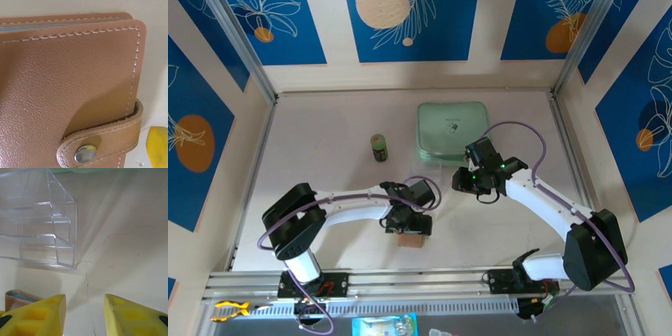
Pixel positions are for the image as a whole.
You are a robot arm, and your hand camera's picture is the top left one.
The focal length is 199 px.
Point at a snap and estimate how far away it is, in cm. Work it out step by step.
Pixel: (85, 153)
Edges: (77, 162), (93, 146)
Apparent span = √((93 - 77)² + (162 - 146)²) = 23 px
True span ≈ 1.0 cm
Depth = focal length × true span / apparent span = 199 × 1.0 / 23 = 8.7 cm
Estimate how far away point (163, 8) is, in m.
0.090
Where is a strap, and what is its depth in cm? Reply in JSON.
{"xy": [118, 132], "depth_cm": 8.7}
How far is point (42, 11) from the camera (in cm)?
8.2
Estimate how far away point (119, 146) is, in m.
0.091
